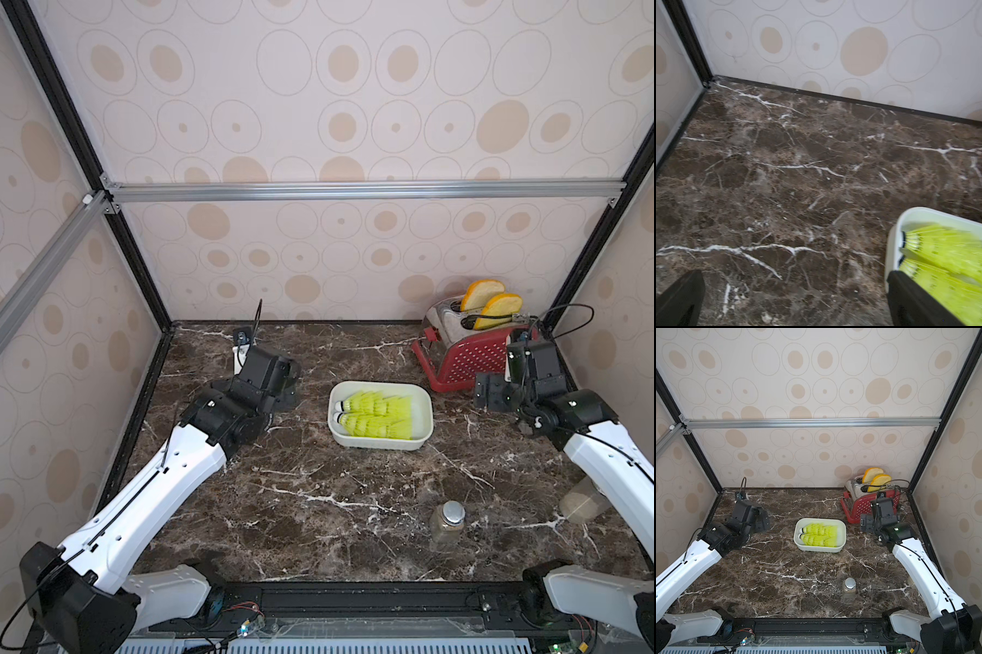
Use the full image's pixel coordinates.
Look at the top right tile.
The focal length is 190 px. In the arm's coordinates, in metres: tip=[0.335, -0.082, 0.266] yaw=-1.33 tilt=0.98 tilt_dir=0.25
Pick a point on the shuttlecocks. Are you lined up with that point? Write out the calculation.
Shuttlecocks: at (967, 266)
Spot straight below the gripper: (795, 284)
Offset right in the picture ≈ 0.265 m
Offset up in the picture ≈ 0.021 m
Picture right, in the arm's axes = (cos(yaw), sin(yaw)) = (cos(-1.33), sin(-1.33)) = (0.238, -0.971)
Picture up, in the arm's axes = (-sin(yaw), cos(yaw)) = (0.971, 0.238)
Move = offset right × picture right + offset up × picture up = 0.265 × (0.238, -0.971) + 0.021 × (0.971, 0.238) = (0.083, -0.252) m
Target = tip + move = (0.335, -0.082) + (0.083, -0.252) = (0.418, -0.334) m
Distance to move = √(0.083² + (-0.252)²) = 0.265 m
Lined up (within 0.02 m)? 0.265 ≥ 0.02, so no
